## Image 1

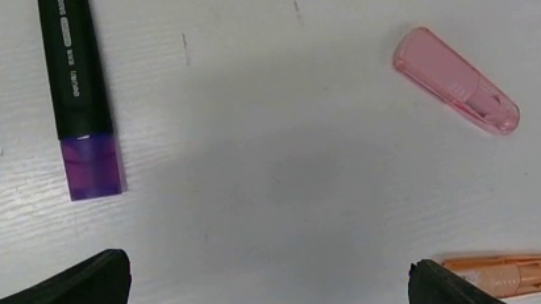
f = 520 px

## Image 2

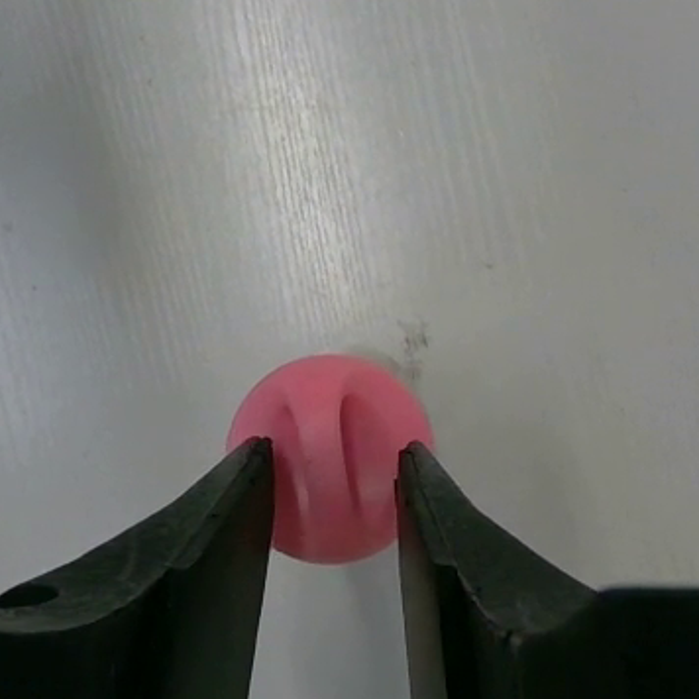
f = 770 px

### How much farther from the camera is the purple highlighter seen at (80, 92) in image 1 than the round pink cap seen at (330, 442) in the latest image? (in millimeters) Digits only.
118

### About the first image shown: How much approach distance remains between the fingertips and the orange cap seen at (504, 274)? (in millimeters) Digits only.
86

